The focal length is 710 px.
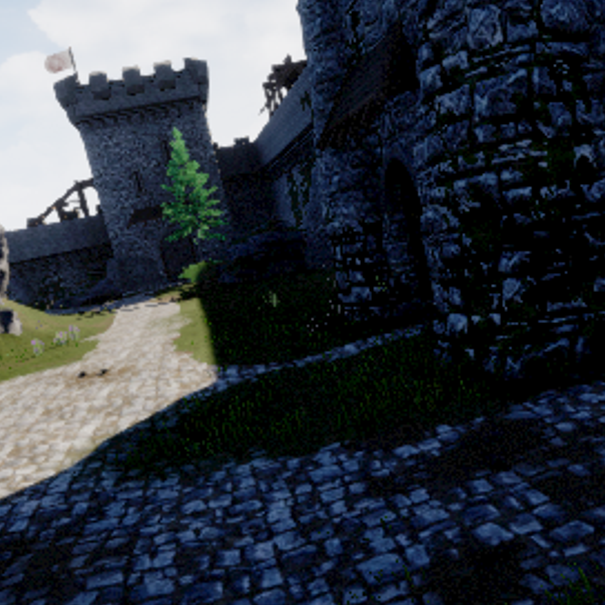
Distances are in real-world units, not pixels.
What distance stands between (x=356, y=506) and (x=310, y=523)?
57cm

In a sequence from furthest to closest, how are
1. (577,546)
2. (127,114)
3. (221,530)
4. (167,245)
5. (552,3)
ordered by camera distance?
(167,245) → (127,114) → (552,3) → (221,530) → (577,546)

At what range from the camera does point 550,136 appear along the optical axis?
10589mm

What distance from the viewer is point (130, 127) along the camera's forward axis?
198ft

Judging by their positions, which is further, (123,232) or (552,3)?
(123,232)

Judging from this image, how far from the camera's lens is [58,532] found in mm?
8673

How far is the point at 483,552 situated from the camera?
242 inches

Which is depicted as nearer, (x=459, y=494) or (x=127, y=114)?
(x=459, y=494)

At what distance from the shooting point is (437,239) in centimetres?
1295

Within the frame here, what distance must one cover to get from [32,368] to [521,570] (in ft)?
64.4

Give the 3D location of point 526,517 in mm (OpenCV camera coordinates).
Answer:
(2184, 2086, 6608)

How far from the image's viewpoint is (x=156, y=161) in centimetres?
6074

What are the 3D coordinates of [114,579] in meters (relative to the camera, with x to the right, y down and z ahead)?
(-1.79, 2.70, 6.97)

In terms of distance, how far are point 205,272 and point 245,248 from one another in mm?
4497

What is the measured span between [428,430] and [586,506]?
338cm

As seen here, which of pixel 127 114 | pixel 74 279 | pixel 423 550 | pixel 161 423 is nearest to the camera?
pixel 423 550

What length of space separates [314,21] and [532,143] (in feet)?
36.0

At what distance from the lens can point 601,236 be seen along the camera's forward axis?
10.7 meters

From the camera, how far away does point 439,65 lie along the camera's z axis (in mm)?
11700

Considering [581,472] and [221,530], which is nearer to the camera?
[581,472]

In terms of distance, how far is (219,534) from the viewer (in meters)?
7.80

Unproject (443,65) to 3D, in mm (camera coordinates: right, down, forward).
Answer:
(2326, -3793, 11551)

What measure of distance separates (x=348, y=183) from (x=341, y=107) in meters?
2.40
